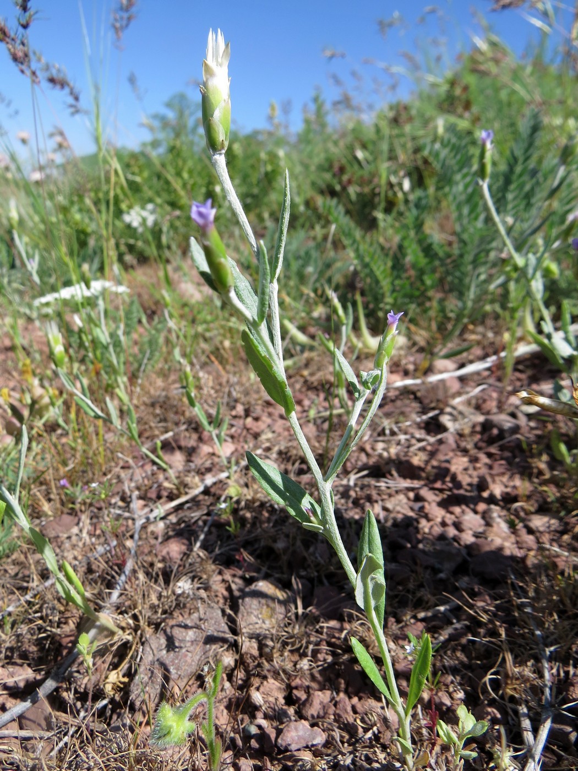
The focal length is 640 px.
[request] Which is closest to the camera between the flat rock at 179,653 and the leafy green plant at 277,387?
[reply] Should be the leafy green plant.
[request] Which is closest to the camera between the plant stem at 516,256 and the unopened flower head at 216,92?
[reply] Should be the unopened flower head.
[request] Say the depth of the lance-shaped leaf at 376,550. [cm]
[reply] Roughly 17.1 cm from the viewpoint.
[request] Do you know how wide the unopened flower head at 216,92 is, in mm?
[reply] Best guess: 7 mm.
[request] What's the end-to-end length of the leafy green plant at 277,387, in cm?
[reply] close to 19.5 cm
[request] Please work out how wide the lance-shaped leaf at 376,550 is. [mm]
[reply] Close to 7 mm.
